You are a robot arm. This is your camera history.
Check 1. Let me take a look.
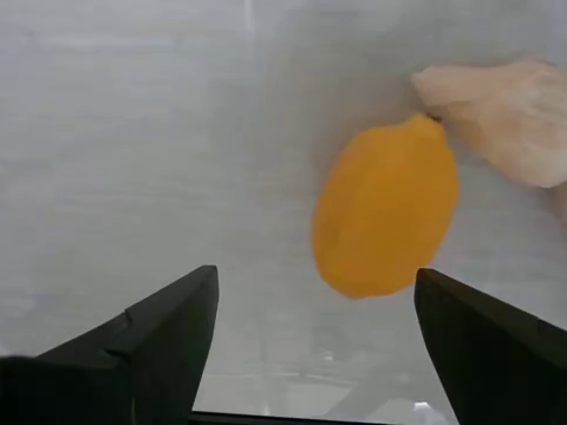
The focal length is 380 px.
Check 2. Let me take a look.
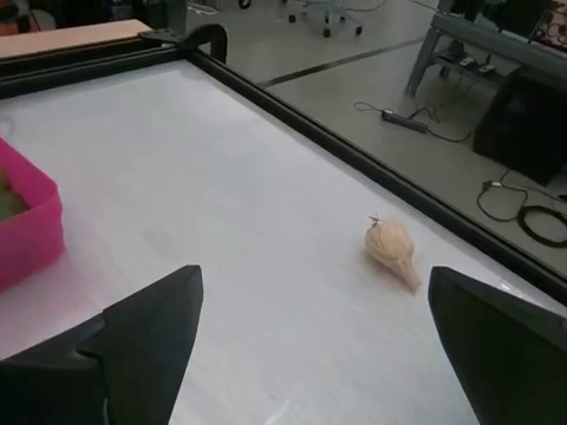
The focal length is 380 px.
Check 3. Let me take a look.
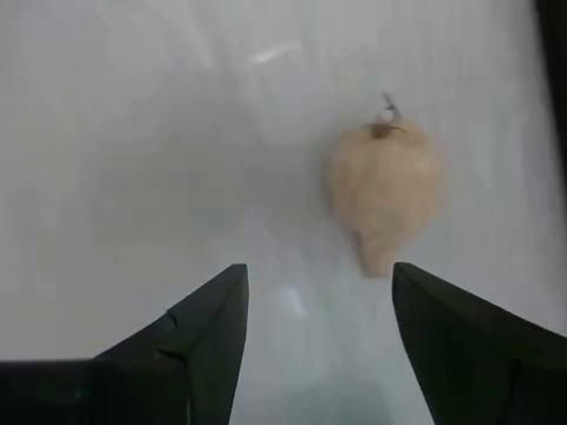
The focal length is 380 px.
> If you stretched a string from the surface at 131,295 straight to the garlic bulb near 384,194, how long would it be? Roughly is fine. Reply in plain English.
The straight-line distance between the surface at 131,295 and the garlic bulb near 384,194 is 11 cm.
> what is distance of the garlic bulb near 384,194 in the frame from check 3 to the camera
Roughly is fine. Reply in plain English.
In camera coordinates, the garlic bulb near 384,194 in the frame from check 3 has a depth of 12 cm.
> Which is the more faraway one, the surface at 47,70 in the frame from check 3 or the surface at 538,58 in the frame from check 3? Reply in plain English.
Looking at the surface at 47,70 in the frame from check 3 and the surface at 538,58 in the frame from check 3, the one further back is the surface at 538,58 in the frame from check 3.
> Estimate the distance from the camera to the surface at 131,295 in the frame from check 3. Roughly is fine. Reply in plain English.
The surface at 131,295 in the frame from check 3 is at a depth of 15 cm.
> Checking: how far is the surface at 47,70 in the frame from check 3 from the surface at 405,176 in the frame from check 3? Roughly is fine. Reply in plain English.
The distance separating the surface at 47,70 in the frame from check 3 and the surface at 405,176 in the frame from check 3 is roughly 12 cm.
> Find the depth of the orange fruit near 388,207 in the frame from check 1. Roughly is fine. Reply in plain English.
The distance from the camera to the orange fruit near 388,207 in the frame from check 1 is 13 cm.
